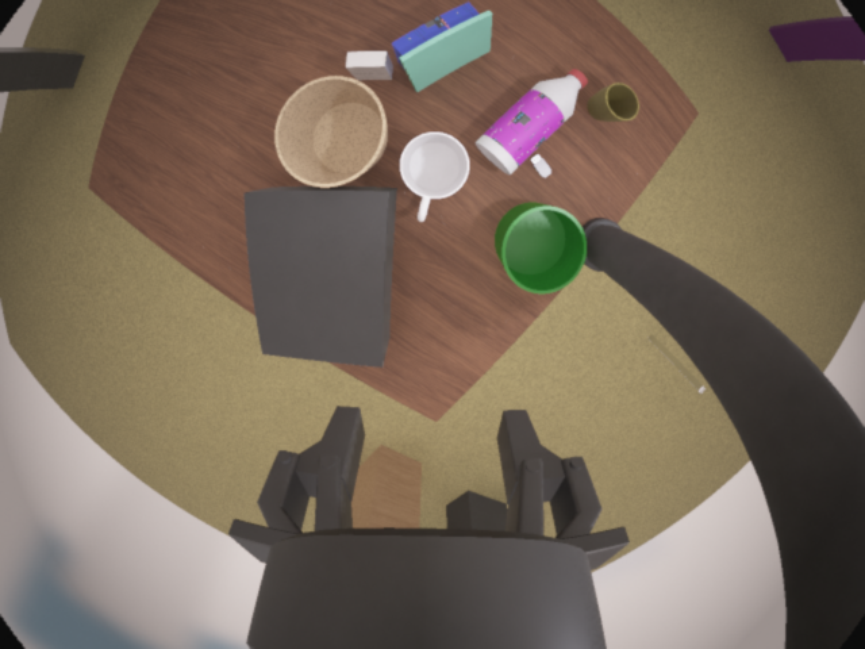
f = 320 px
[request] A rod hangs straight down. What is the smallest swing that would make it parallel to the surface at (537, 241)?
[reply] 90°.
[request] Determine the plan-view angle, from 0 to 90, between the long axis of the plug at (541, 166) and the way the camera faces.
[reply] 41°.
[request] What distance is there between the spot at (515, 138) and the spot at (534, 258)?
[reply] 19.9 cm.
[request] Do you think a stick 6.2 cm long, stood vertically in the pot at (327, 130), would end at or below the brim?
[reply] Yes.
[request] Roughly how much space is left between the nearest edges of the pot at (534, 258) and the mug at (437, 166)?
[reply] 8.5 cm.
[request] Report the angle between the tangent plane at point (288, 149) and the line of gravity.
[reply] 6°.
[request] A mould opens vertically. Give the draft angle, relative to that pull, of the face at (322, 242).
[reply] 90°.
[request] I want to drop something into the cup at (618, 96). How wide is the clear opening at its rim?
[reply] 5.2 cm.
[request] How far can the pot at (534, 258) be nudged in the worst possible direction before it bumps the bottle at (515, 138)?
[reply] 5.0 cm.
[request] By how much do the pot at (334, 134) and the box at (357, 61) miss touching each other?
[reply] 2.4 cm.
